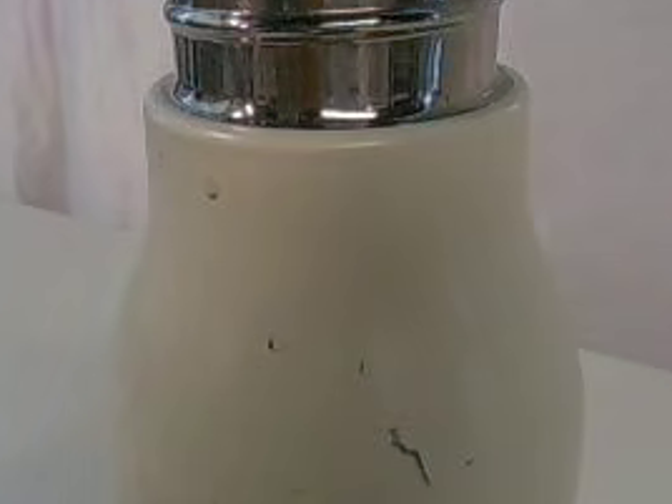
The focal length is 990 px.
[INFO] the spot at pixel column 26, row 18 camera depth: 680 millimeters
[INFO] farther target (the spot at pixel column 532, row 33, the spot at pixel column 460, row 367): The spot at pixel column 532, row 33
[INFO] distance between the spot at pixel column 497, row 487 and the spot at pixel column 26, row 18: 630 millimeters
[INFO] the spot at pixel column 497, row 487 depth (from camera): 129 millimeters
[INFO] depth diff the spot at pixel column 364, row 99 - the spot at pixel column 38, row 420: -313 millimeters
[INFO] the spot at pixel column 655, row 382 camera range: 456 millimeters
